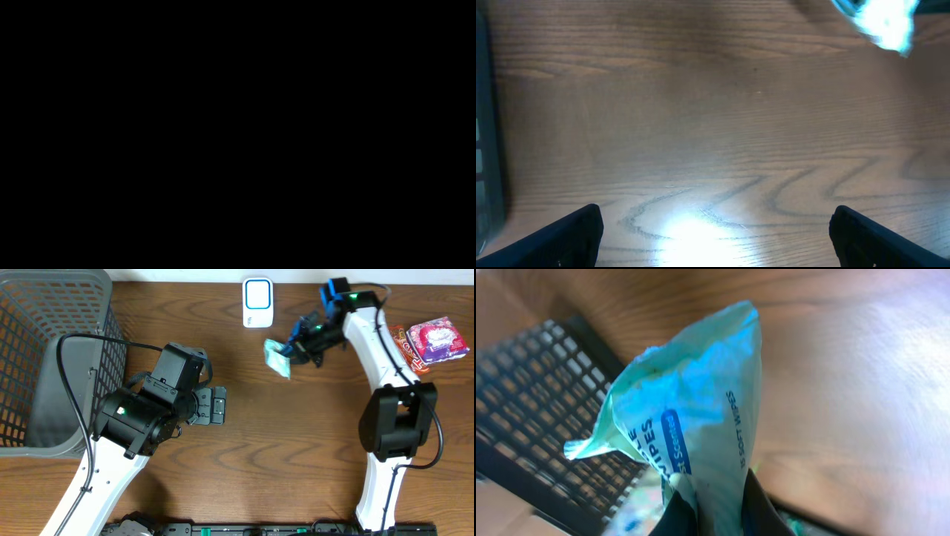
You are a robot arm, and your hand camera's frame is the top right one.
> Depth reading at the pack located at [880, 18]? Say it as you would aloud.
twenty centimetres
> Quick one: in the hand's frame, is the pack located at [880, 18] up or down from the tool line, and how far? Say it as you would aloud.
up by seven centimetres
